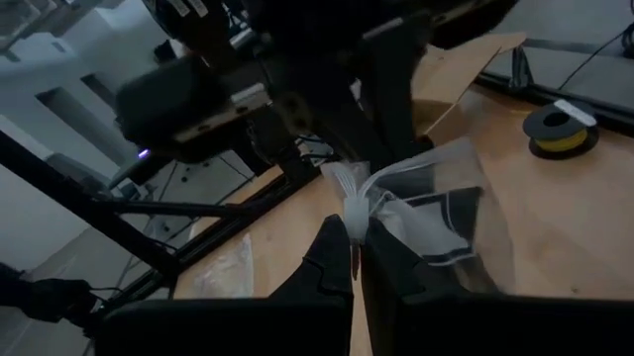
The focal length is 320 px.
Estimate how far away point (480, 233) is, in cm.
13.3
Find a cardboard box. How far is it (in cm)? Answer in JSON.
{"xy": [450, 68], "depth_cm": 52.6}
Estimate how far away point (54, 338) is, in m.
2.761
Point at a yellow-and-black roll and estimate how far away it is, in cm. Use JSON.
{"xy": [565, 138], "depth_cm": 34.8}
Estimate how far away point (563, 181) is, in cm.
34.4
